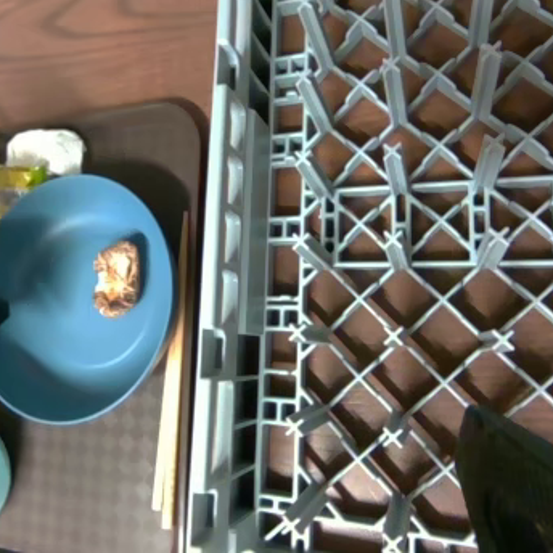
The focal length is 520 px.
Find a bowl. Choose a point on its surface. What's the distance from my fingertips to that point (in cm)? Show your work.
Where the fingertips would meet: at (214, 453), depth ≈ 9.5 cm
Bowl: at (65, 359), depth ≈ 46.1 cm
Forward = object depth − fingertip depth = 46.1 − 9.5 = 36.6 cm
Right of the fingertips ≈ -13.3 cm
Down from the fingertips ≈ 5.2 cm
Distance = √(forward² + right² + down²) = √(36.6² + (-13.3)² + 5.2²) = 39.3 cm
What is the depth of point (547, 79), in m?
0.345
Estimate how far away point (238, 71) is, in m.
0.360
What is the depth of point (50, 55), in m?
0.544
